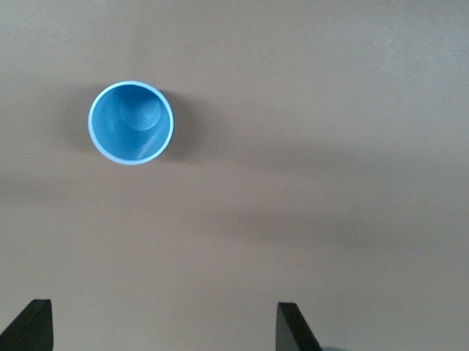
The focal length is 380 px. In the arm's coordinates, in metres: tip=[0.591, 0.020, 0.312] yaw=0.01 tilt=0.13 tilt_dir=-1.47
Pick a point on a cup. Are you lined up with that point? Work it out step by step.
Cup: pixel (131, 123)
Spot straight below the gripper: (178, 155)
Error right in the image ~ -0.056 m
Error up in the image ~ 0.042 m
Image right, in the arm's axes = (cos(yaw), sin(yaw)) = (cos(0.01), sin(0.01)) = (1.000, 0.010)
Image up, in the arm's axes = (-sin(yaw), cos(yaw)) = (-0.010, 1.000)
Move = error right * image right + error up * image up = -0.056 * (1.000, 0.010) + 0.042 * (-0.010, 1.000) = (-0.056, 0.041) m
New position = tip + move = (0.591, 0.020) + (-0.056, 0.041) = (0.535, 0.061) m
Distance to move = sqrt((-0.056)**2 + 0.041**2) = 0.069 m
Lined up (within 0.02 m)? 0.069 >= 0.02, so no
